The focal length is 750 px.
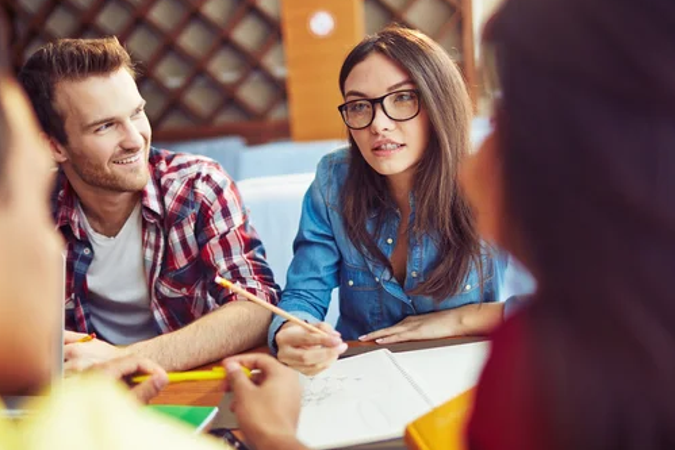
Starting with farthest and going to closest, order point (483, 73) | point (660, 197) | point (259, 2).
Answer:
point (259, 2)
point (483, 73)
point (660, 197)

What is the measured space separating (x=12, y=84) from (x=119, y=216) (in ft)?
2.40

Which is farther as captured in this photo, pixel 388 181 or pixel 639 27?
pixel 388 181

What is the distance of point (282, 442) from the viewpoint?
44 centimetres

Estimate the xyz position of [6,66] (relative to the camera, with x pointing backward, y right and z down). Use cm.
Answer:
(-27, -12, -6)

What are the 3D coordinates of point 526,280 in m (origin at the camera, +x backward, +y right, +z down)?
(-0.31, 0.08, 0.02)

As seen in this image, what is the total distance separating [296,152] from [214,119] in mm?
979

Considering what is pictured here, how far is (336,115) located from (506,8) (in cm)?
208

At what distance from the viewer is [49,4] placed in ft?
9.52

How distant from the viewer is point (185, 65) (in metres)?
2.91

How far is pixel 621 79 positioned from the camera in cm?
27

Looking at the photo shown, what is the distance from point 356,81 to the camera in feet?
2.84

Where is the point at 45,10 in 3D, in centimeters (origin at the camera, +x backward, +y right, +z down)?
(-290, -113, -83)

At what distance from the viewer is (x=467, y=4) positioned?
8.30ft

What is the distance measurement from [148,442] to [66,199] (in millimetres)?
796

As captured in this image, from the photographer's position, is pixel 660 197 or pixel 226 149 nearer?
pixel 660 197

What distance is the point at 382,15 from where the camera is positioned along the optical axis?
2.70 meters

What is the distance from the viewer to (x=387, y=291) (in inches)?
34.7

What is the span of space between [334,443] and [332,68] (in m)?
1.88

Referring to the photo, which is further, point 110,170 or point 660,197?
point 110,170

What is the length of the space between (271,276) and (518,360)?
0.65 meters

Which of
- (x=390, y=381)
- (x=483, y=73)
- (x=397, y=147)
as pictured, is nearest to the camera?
(x=483, y=73)

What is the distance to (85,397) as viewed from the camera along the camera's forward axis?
0.82ft
